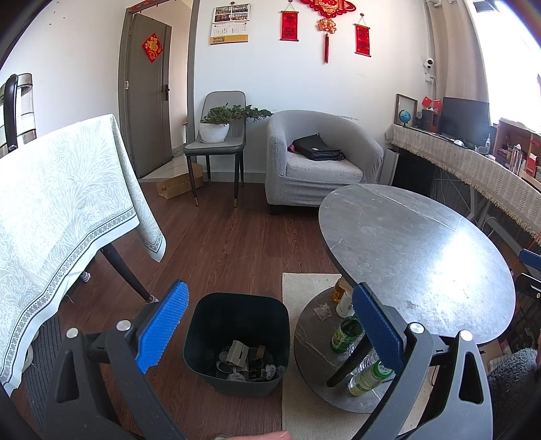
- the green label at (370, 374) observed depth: 318mm
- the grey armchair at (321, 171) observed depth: 1139mm
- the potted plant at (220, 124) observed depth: 1259mm
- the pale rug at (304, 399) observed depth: 455mm
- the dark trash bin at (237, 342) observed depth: 548mm
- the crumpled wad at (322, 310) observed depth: 613mm
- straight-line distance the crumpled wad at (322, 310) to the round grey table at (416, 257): 423mm
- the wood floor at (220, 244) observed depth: 1105mm
